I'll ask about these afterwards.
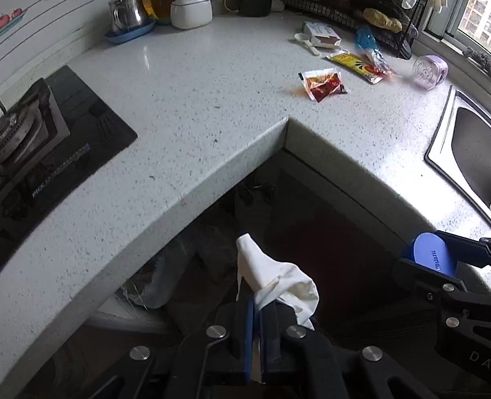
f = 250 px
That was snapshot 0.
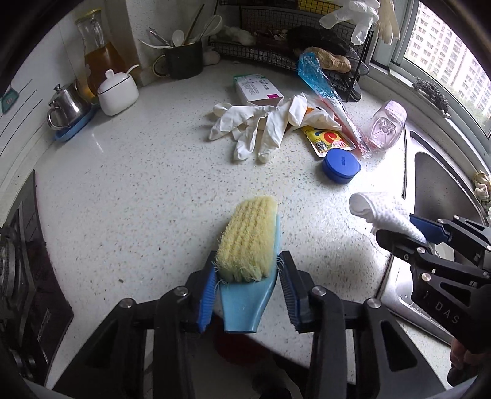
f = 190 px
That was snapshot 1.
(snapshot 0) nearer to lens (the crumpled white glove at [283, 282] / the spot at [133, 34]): the crumpled white glove at [283, 282]
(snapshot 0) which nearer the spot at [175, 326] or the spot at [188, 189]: the spot at [188, 189]
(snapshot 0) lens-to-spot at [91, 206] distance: 19 cm
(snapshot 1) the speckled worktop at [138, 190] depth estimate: 19 cm
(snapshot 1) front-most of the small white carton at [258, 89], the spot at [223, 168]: the spot at [223, 168]
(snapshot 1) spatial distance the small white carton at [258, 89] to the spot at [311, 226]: 22 cm
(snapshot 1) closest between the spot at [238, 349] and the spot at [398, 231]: the spot at [398, 231]
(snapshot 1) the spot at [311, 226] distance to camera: 17 cm
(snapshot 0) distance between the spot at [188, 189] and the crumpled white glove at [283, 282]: 13 cm
